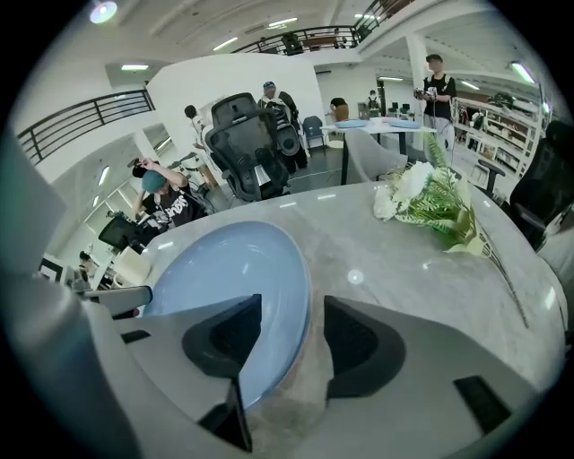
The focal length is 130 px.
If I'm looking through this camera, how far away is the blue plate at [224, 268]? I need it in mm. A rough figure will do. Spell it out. One hundred seventy-four millimetres
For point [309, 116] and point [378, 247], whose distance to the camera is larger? Point [309, 116]
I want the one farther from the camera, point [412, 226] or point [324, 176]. Point [324, 176]
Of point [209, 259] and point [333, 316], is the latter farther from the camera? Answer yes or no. No
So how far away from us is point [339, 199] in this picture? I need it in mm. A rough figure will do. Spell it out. Two hundred fifty-eight millimetres
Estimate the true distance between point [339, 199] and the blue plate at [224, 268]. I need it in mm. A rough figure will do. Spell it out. Two hundred thirty-eight millimetres
